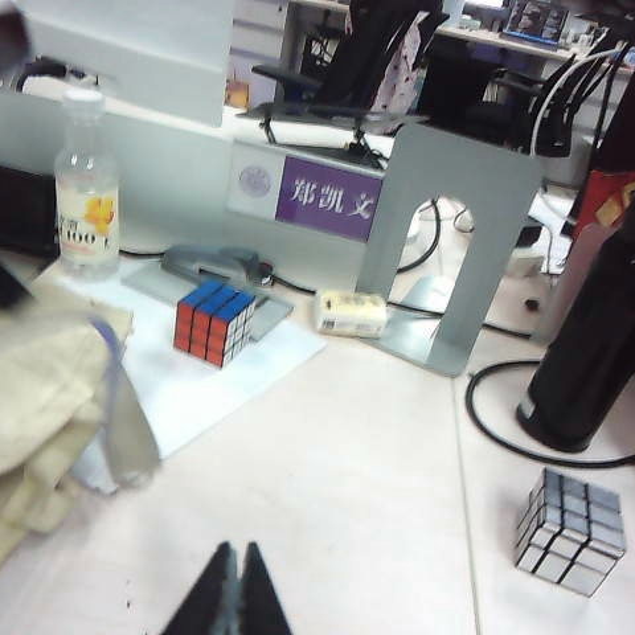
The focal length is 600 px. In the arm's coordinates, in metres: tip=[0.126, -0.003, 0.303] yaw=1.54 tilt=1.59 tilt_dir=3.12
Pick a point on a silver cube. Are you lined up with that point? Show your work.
Silver cube: at (570, 531)
Spot straight below the gripper: below the image
Offset right in the image ≈ 0.242 m
Offset up in the image ≈ 0.237 m
Image right, in the arm's axes = (cos(yaw), sin(yaw)) = (cos(1.54), sin(1.54)) = (0.031, 1.000)
Image up, in the arm's axes = (-sin(yaw), cos(yaw)) = (-1.000, 0.031)
Move = offset right * image right + offset up * image up = 0.242 * (0.031, 1.000) + 0.237 * (-1.000, 0.031) = (-0.229, 0.249) m
Target = tip + move = (0.126, -0.003) + (-0.229, 0.249) = (-0.103, 0.246) m
Distance to move = sqrt((-0.229)^2 + 0.249^2) = 0.338 m
Lined up (within 0.02 m)? 0.338 >= 0.02, so no
